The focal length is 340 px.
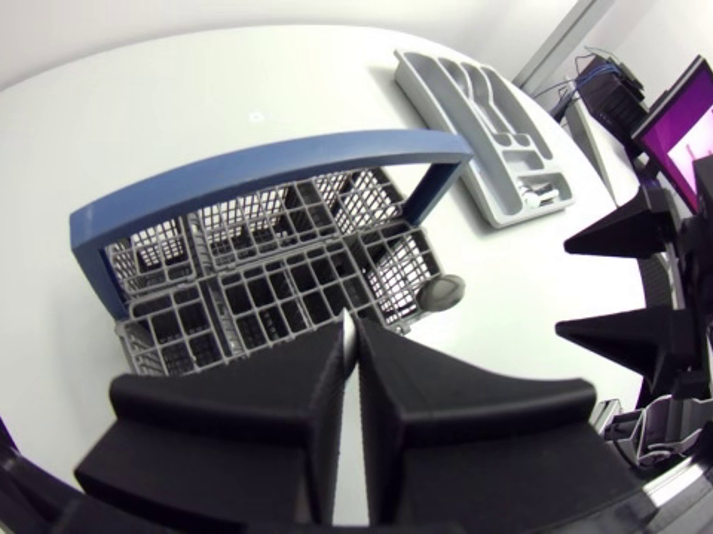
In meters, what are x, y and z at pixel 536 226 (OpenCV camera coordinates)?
(0.308, -0.065, 0.513)

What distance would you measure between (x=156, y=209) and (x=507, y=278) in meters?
0.439

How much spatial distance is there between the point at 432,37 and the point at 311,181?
818 mm

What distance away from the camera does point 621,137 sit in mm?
983

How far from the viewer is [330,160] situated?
126mm

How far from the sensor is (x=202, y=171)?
0.352 feet

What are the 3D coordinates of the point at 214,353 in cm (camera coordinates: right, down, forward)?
(-8.1, 5.1, 17.8)

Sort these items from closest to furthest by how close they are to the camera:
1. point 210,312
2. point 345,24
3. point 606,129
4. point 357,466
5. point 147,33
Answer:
point 210,312 → point 357,466 → point 147,33 → point 345,24 → point 606,129

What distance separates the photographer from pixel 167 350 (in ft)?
0.543

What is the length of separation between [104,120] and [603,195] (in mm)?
1054

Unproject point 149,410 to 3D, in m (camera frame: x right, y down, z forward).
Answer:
(-0.029, 0.021, 0.038)

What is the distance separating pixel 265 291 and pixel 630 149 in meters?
1.540

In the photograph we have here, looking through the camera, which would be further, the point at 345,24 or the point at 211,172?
the point at 345,24

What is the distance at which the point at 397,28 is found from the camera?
686 millimetres

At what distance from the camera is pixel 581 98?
998mm

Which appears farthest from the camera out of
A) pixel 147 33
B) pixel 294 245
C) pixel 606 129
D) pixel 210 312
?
pixel 606 129

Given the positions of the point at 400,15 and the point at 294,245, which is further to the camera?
the point at 400,15

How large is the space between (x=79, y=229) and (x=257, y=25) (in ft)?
2.078

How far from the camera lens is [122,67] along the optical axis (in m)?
0.361

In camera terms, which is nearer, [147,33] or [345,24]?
[147,33]

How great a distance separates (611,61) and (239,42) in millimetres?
1338

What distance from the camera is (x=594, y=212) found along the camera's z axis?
24.84 inches

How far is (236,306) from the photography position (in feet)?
0.642
